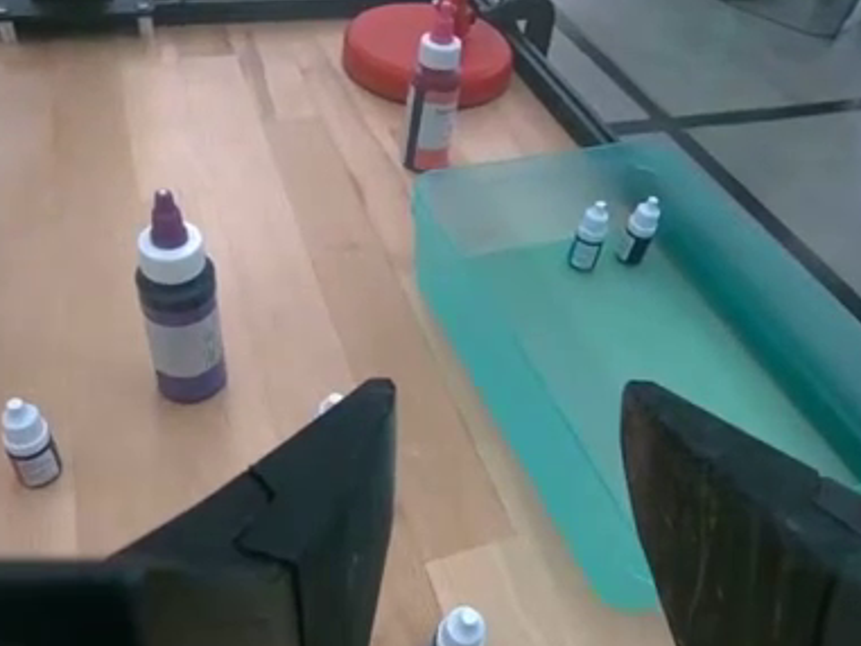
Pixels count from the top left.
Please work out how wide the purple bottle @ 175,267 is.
0.03 meters
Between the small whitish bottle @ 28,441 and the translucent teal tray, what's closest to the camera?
the small whitish bottle
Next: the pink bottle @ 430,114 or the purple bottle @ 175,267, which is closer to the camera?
the purple bottle
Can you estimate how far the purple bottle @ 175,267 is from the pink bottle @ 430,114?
0.25 meters
